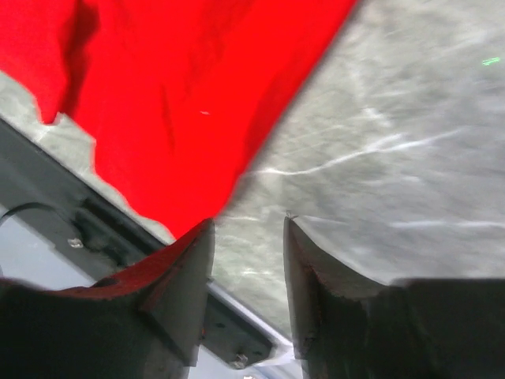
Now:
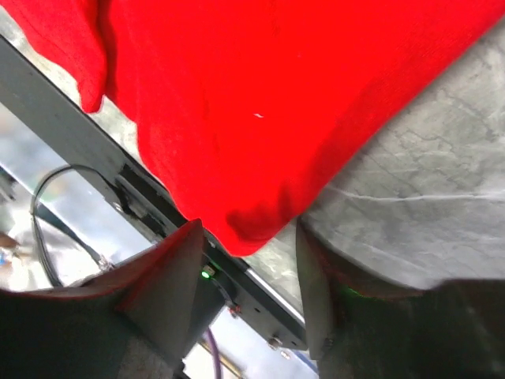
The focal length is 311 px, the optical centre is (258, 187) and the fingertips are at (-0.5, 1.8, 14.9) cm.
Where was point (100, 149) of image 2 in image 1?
[56, 185]
